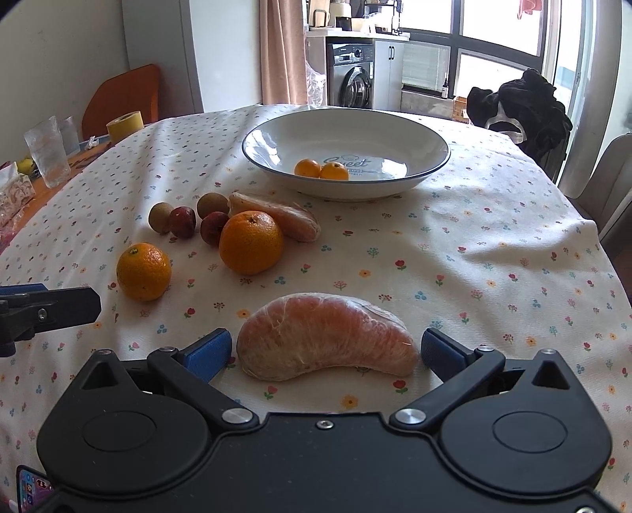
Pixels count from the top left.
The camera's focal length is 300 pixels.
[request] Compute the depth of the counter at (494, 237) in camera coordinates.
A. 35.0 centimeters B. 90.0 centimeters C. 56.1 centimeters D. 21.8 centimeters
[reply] D
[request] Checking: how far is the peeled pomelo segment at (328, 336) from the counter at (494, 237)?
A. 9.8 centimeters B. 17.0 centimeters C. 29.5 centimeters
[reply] B
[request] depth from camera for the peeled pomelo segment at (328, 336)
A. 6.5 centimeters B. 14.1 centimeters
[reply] B
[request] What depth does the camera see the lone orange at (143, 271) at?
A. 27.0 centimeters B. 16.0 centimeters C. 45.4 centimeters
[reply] B
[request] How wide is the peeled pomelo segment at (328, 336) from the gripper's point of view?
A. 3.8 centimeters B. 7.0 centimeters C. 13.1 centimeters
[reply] A
